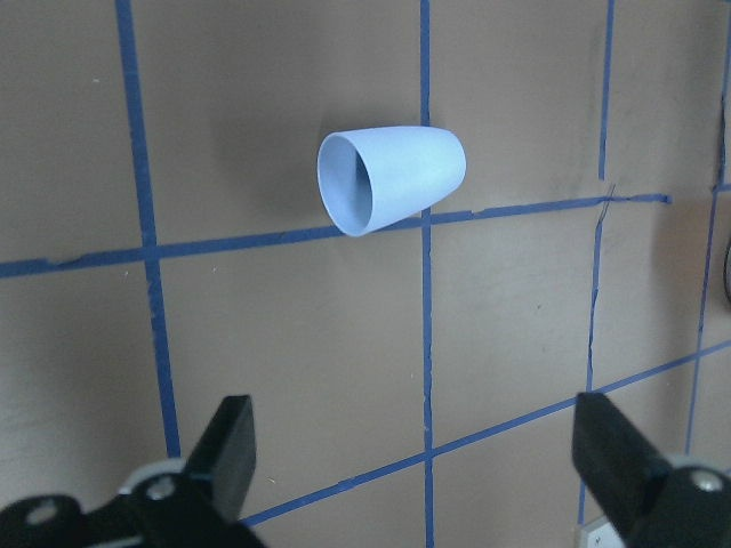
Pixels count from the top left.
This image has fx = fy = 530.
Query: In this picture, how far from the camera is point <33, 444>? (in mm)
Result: 370
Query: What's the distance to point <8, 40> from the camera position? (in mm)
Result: 325
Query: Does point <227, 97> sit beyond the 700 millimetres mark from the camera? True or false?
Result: False
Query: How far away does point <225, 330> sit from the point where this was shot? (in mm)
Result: 424
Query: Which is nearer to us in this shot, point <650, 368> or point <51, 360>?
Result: point <51, 360>
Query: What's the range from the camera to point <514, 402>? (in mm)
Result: 604
